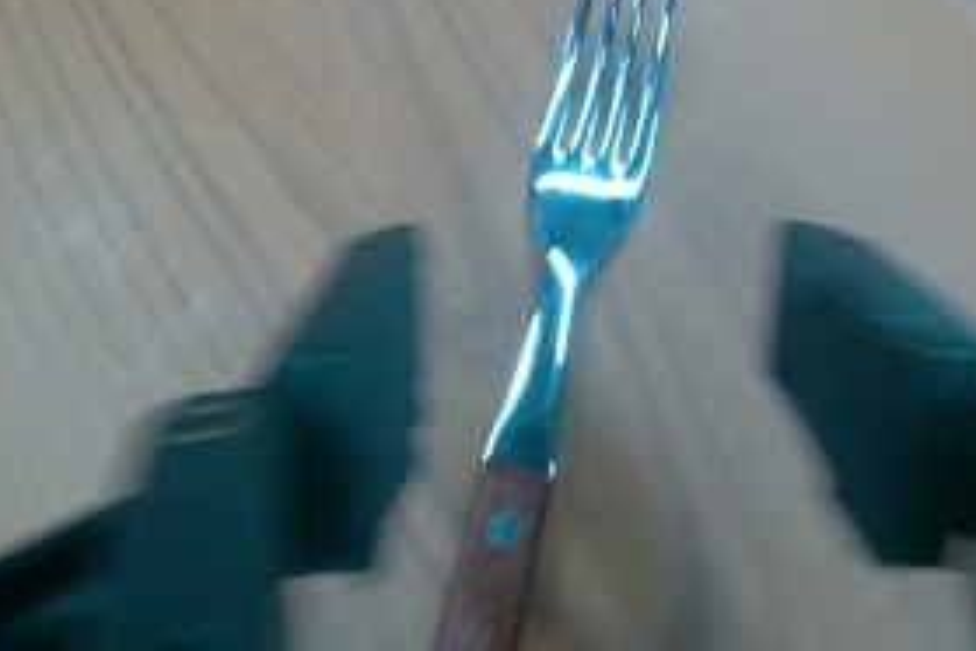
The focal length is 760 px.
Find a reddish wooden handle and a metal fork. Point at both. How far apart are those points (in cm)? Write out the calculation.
Reddish wooden handle: pixel (488, 596), depth ~ 13.8 cm
Metal fork: pixel (596, 145), depth ~ 16.8 cm
Gap in the image plane ~ 8.8 cm
Depth gap = 16.8 - 13.8 = 3.0 cm
Distance = sqrt(gap in the image plane**2 + depth gap**2) = sqrt(8.8**2 + 3.0**2) = 9.3 cm
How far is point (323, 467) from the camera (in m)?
0.071
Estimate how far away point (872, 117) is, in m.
0.171
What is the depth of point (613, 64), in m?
0.175
